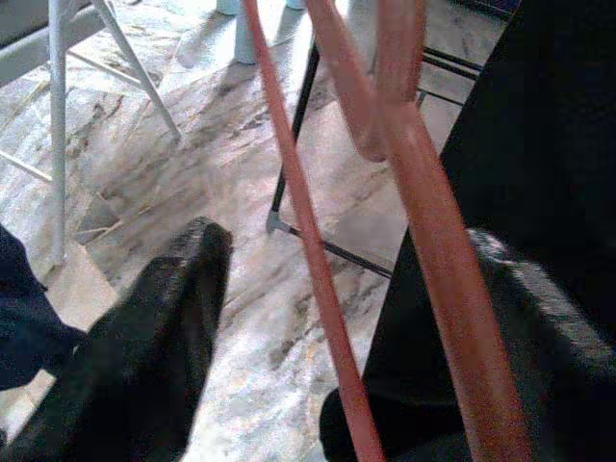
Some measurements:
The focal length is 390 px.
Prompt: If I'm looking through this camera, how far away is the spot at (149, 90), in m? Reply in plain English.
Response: Seen from the camera, the spot at (149, 90) lies at a depth of 0.821m.

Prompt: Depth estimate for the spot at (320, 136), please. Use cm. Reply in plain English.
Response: The distance from the camera to the spot at (320, 136) is 105.5cm.

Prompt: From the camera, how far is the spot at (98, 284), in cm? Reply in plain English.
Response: The distance between the lens and the spot at (98, 284) is 78.6cm.

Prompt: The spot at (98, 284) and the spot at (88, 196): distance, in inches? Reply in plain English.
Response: A string stretched from the spot at (98, 284) to the spot at (88, 196) would measure 8.7in.

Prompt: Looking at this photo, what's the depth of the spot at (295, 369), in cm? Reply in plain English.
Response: Along the camera's viewing axis, the spot at (295, 369) is 74.0cm out.

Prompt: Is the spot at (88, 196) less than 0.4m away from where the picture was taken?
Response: No

